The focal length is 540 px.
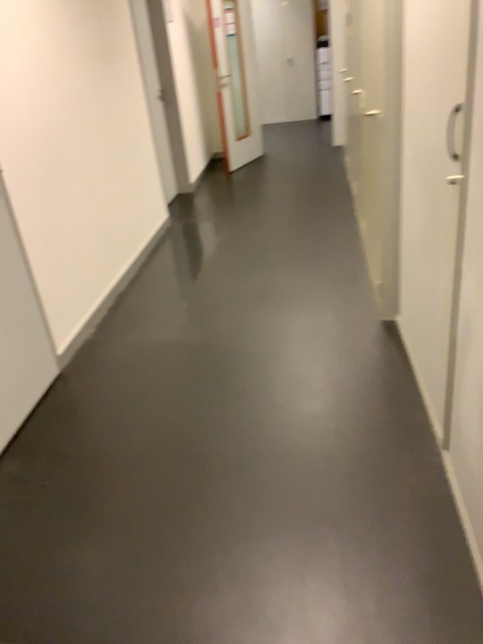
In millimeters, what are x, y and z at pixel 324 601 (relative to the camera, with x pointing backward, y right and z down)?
(-1463, 228, 776)

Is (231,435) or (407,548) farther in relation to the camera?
(231,435)

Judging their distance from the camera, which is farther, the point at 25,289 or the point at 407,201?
the point at 25,289

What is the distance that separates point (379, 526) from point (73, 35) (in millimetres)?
3074

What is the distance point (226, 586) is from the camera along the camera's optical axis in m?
1.53

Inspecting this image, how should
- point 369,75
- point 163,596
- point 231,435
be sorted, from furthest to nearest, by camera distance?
point 369,75
point 231,435
point 163,596

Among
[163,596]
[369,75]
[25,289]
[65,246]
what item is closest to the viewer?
[163,596]

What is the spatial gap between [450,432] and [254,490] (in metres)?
0.69

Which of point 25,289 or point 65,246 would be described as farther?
point 65,246

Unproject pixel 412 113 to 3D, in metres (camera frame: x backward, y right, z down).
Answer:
(-1.80, 0.58, -0.67)

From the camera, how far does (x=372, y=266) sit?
2867 mm

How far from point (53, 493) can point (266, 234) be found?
2.79 meters

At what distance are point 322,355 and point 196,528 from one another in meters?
1.11

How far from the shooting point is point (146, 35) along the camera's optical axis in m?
4.62

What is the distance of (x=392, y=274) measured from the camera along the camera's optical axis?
2.39 metres

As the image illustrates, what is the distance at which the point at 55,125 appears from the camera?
2887mm

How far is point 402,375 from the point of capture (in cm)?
236

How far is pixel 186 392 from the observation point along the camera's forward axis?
7.95 ft

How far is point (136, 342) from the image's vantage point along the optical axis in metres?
2.89

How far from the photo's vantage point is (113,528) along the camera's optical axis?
69.5 inches

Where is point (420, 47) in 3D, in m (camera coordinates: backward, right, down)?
(-1.65, 0.55, -0.82)

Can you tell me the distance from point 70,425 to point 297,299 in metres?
1.47

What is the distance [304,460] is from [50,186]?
6.27ft
